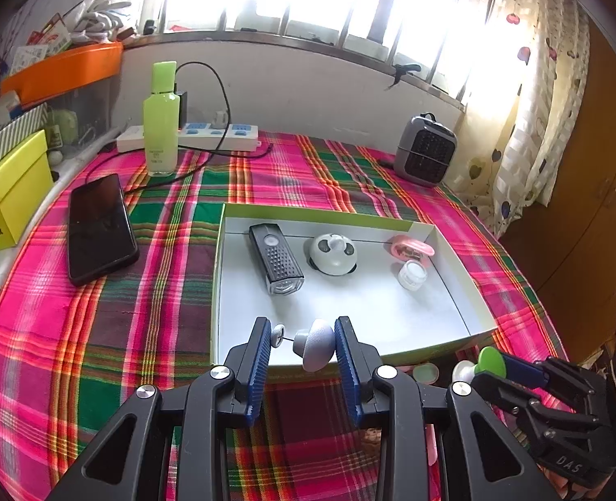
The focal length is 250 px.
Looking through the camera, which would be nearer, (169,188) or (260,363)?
(260,363)

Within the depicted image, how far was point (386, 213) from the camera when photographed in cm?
33.9

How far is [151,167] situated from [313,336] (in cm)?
30.4

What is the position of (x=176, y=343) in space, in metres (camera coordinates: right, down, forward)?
(-0.089, 0.063, 0.147)

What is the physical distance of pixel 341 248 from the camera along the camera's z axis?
224mm

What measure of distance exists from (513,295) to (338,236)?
296mm

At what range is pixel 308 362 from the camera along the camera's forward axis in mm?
105

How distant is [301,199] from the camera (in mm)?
309

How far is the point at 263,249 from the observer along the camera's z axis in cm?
19.8

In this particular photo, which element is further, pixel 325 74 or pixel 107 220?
pixel 325 74

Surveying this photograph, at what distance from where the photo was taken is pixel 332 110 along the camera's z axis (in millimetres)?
555

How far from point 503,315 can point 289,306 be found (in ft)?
0.90

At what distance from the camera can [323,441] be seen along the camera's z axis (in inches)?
4.85

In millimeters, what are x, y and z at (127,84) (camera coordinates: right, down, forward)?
(-408, -388, 368)

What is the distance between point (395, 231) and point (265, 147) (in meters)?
0.28

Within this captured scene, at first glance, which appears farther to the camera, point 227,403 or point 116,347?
point 116,347

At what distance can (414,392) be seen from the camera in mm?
65

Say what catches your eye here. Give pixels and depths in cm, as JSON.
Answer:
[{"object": "shallow white box tray", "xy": [384, 309], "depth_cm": 21.1}, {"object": "small white knob", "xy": [279, 334], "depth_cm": 11.7}]
